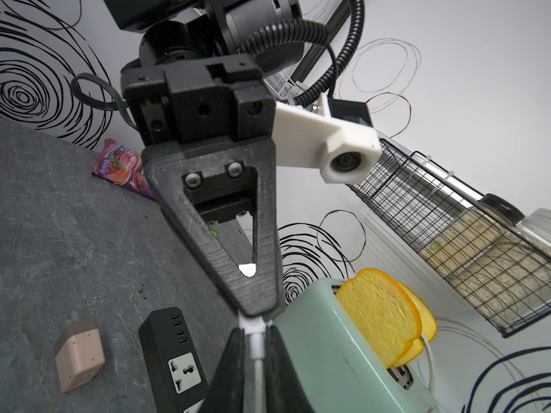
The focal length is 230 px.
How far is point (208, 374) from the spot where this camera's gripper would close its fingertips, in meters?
0.29

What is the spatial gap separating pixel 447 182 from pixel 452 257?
7.60 inches

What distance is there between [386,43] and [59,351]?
80.7cm

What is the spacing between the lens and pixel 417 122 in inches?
20.91

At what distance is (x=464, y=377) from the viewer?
419 mm

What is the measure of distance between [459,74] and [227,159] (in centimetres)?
59.7

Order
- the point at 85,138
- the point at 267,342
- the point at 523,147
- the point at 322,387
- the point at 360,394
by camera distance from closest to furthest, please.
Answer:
the point at 267,342 → the point at 360,394 → the point at 322,387 → the point at 523,147 → the point at 85,138

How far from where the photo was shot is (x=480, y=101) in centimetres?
47.4

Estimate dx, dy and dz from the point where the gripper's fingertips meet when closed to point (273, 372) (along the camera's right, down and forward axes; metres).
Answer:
(0.007, -0.004, -0.026)

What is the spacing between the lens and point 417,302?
0.38m

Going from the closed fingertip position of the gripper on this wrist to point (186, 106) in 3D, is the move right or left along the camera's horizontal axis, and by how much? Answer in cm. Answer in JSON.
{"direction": "left", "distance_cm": 3.1}

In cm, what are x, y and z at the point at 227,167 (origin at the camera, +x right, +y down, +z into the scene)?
(-2.4, -1.8, 11.1)

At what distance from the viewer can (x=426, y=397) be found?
33.6 centimetres

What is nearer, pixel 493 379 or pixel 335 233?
pixel 493 379

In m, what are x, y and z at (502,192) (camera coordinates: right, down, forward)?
(0.382, -0.022, 0.430)

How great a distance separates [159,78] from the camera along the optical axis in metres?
0.09

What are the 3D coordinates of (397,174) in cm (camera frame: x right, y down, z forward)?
(24.8, -6.1, 50.3)

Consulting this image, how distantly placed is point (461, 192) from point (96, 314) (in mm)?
588

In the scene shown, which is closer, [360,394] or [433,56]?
[360,394]

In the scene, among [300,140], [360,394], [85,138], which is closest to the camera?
[300,140]

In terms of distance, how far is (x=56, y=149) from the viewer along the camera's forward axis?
1.330 ft

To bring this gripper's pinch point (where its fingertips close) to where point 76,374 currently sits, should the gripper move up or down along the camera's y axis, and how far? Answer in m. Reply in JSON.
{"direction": "down", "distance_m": 0.090}

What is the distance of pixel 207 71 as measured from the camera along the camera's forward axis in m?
0.10

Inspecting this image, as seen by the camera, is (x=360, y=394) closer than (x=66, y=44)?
Yes

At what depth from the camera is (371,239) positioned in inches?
21.28

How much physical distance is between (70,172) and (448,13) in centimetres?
82.6

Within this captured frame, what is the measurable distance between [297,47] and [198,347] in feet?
1.20
